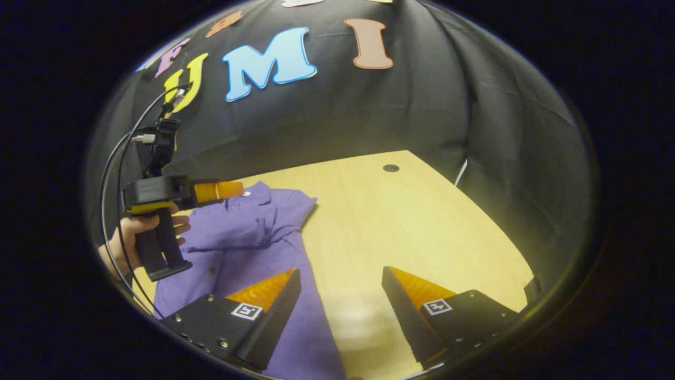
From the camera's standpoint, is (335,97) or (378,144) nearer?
(335,97)

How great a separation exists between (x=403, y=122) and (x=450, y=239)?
1.670 ft

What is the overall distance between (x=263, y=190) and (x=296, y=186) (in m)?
0.11

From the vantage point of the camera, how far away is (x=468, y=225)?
0.956ft

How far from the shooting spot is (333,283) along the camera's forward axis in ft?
0.80

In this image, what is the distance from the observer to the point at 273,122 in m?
0.52

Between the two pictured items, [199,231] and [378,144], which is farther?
[378,144]

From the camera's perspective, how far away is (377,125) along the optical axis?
570mm

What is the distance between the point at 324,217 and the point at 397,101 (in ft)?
1.73

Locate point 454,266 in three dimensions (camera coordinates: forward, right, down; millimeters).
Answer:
(224, 206, 147)

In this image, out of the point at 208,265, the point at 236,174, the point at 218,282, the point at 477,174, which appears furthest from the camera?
the point at 236,174

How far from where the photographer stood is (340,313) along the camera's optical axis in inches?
7.68

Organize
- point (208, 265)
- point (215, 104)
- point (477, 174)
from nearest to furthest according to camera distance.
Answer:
point (208, 265)
point (215, 104)
point (477, 174)

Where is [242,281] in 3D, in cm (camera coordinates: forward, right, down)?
(24.4, -18.2, 18.8)

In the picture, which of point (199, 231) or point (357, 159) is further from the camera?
point (357, 159)

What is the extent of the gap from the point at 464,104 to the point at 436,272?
2.270ft

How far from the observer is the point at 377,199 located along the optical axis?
16.40 inches

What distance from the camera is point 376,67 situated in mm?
418

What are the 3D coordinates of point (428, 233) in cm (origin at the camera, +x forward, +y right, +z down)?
(30.1, 18.2, 9.0)

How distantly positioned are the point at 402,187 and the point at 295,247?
326 millimetres

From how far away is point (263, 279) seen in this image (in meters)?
0.25

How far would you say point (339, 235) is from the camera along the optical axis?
1.099 ft

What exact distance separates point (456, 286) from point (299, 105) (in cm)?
68.1
